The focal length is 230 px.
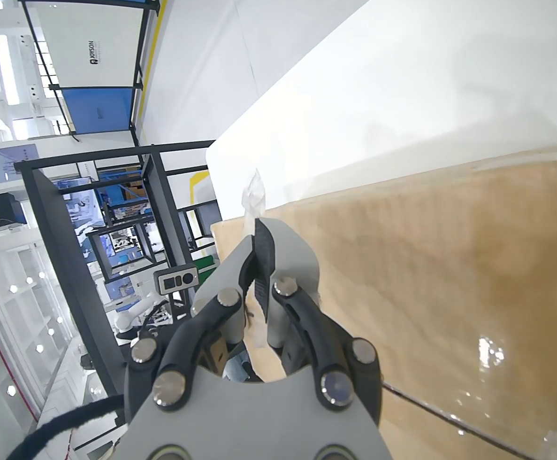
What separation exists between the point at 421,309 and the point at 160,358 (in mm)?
111

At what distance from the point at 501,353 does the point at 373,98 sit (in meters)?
0.254

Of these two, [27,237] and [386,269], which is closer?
[386,269]

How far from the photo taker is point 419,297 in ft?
0.357

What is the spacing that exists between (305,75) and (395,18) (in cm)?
13.0

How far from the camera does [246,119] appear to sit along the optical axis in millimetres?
451

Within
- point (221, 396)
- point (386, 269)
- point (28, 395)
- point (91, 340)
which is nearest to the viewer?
point (221, 396)

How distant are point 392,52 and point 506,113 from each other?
0.118 m

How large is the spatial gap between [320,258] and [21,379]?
215.95 inches

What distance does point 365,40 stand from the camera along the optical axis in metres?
0.233

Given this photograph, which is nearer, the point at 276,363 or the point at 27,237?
the point at 276,363

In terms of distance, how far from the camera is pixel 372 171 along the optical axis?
276 mm

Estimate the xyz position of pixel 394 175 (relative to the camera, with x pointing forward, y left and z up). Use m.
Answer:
(0.257, -0.130, 0.059)

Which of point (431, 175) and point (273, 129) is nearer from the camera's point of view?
point (431, 175)

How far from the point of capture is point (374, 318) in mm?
135

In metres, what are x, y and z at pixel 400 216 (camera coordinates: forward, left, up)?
(0.104, -0.055, 0.005)

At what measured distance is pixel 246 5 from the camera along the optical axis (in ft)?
3.904

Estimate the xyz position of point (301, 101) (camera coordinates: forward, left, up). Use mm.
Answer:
(329, -33, 189)

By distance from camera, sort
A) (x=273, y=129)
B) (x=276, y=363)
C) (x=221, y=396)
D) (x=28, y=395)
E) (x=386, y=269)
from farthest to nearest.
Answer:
(x=28, y=395), (x=273, y=129), (x=276, y=363), (x=386, y=269), (x=221, y=396)

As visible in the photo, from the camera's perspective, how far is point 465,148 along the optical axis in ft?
0.658

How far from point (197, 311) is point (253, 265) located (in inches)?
1.40

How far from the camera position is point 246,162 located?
0.500 meters

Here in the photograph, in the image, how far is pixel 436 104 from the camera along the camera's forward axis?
206 mm
